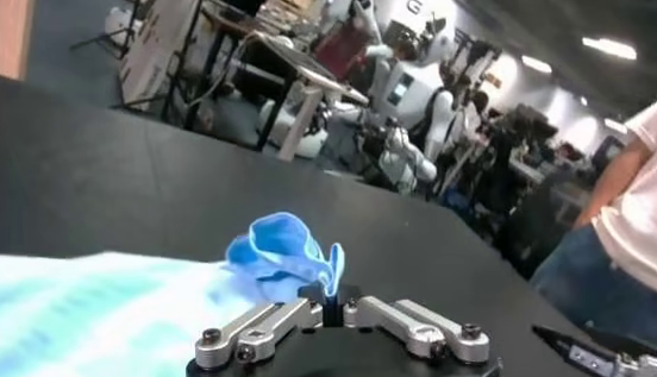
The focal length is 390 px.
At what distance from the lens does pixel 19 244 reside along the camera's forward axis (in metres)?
0.264

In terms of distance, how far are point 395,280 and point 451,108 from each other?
1.558m

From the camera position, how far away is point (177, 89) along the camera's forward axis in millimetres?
2189

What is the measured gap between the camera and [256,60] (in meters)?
3.848

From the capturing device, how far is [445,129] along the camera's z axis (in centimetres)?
193.7

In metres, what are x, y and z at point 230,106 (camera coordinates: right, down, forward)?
(-0.867, -0.721, 3.429)

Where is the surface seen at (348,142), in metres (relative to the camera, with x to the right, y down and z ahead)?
(0.183, -0.435, 3.715)

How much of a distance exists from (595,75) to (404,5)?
3016mm

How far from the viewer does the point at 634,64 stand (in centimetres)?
556.2

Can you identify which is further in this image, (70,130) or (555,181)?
(555,181)

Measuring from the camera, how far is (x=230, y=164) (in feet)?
1.734

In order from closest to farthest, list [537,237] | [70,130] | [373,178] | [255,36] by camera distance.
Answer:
[70,130]
[537,237]
[255,36]
[373,178]

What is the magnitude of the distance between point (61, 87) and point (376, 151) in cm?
185.6

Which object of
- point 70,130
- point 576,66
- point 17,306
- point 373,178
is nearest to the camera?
point 17,306

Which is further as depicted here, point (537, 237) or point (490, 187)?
point (490, 187)

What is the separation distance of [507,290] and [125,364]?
1.972 ft

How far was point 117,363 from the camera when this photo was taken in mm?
219

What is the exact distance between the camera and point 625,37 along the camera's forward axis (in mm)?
5510

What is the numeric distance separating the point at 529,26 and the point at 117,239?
712.1 centimetres

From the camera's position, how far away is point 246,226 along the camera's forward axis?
0.425 metres

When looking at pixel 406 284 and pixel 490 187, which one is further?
pixel 490 187

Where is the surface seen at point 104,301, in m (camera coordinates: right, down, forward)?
(-0.147, 0.074, 0.247)

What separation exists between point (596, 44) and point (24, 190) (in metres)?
7.078
